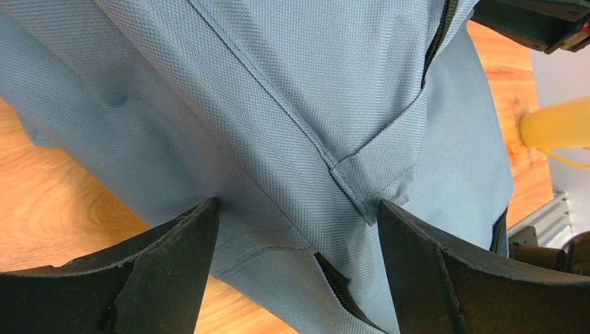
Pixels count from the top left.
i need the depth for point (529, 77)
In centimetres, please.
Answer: 58 cm
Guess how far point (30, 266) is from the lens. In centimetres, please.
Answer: 16 cm
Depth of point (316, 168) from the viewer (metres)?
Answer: 0.12 m
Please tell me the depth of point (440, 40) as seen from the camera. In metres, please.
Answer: 0.13 m
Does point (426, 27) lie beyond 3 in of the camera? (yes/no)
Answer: yes
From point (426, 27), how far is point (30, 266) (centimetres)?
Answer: 23 cm
